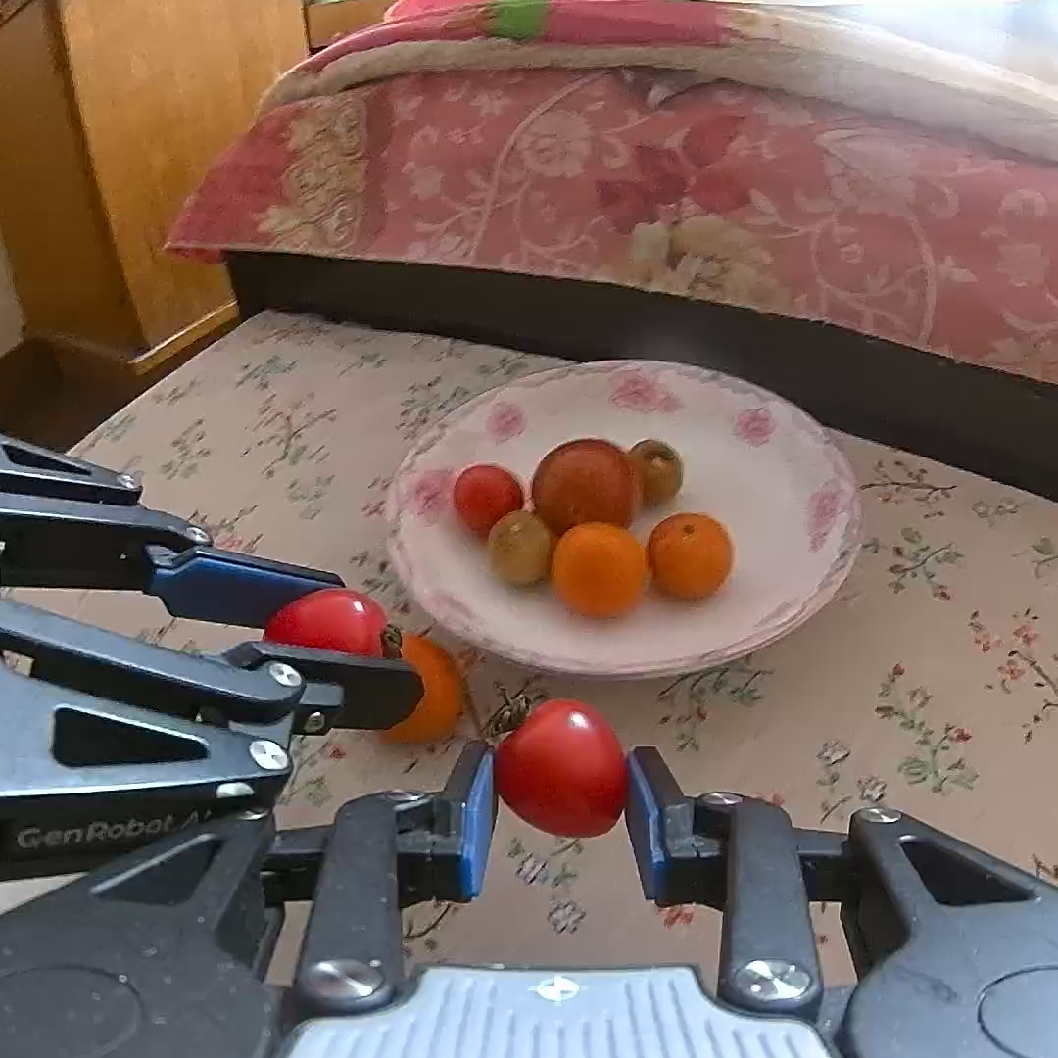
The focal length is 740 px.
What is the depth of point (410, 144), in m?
0.374
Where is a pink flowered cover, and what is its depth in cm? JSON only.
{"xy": [672, 180], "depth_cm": 31.5}
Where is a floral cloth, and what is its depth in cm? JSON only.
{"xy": [982, 680], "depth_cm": 23.4}
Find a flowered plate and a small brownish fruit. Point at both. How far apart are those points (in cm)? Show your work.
Flowered plate: pixel (764, 467), depth ≈ 30.0 cm
Small brownish fruit: pixel (585, 481), depth ≈ 26.5 cm
Difference across the image ≈ 7.9 cm
Depth difference = 30.0 - 26.5 = 3.5 cm
Straight-line distance = √(difference across the image² + depth difference²) = √(7.9² + 3.5²) = 8.6 cm
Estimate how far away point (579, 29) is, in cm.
28.8
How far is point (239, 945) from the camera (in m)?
0.067
